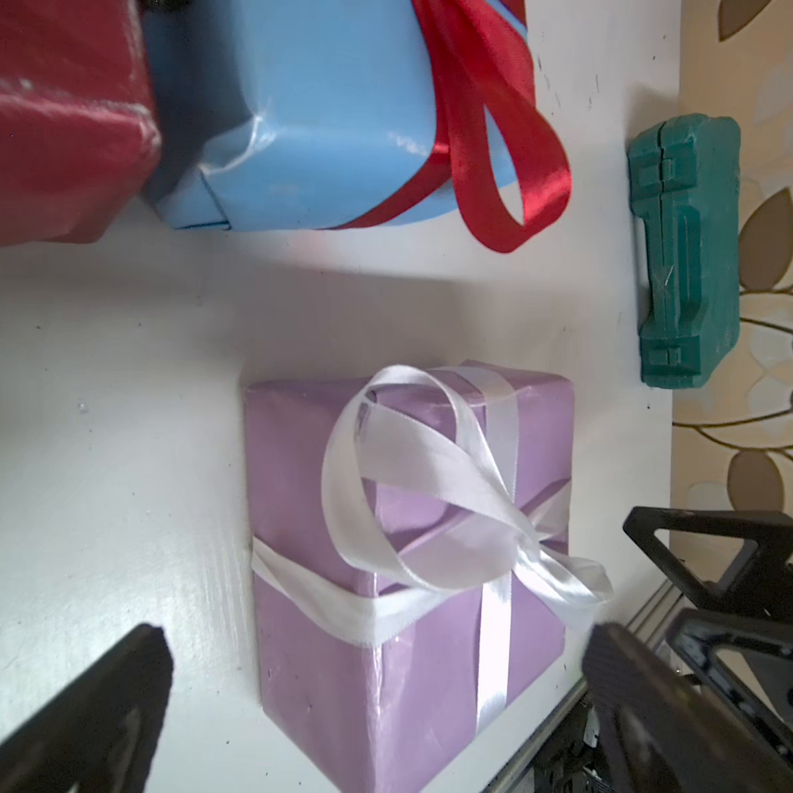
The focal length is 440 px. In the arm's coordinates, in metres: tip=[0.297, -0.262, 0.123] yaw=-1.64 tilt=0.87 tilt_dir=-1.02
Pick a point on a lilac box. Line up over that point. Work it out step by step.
Lilac box: pixel (375, 708)
Going straight down, the gripper lands at: (191, 532)
Gap right in the picture ~ 0.029 m
Gap up in the picture ~ -0.043 m
Picture right, in the arm's axes = (cos(yaw), sin(yaw)) = (cos(-1.64), sin(-1.64)) = (-0.069, -0.998)
Picture up, in the arm's axes = (-sin(yaw), cos(yaw)) = (0.998, -0.069)
Move = gap right * picture right + gap up * picture up = 0.029 * (-0.069, -0.998) + (-0.043) * (0.998, -0.069) = (-0.045, -0.026) m
New position = tip + move = (0.297, -0.262) + (-0.045, -0.026) = (0.252, -0.288) m
Length of the move = sqrt((-0.045)**2 + (-0.026)**2) = 0.052 m
Lined up before the move (within 0.02 m)? 0.052 >= 0.02, so no
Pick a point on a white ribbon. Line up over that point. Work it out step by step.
White ribbon: pixel (384, 447)
Going straight down, the gripper lands at: (191, 532)
Gap right in the picture ~ 0.025 m
Gap up in the picture ~ 0.036 m
Picture right, in the arm's axes = (cos(yaw), sin(yaw)) = (cos(-1.64), sin(-1.64)) = (-0.069, -0.998)
Picture up, in the arm's axes = (-sin(yaw), cos(yaw)) = (0.998, -0.069)
Move = gap right * picture right + gap up * picture up = 0.025 * (-0.069, -0.998) + 0.036 * (0.998, -0.069) = (0.034, -0.027) m
New position = tip + move = (0.297, -0.262) + (0.034, -0.027) = (0.331, -0.289) m
Length of the move = sqrt(0.034**2 + (-0.027)**2) = 0.043 m
Lined up before the move (within 0.02 m)? 0.043 >= 0.02, so no
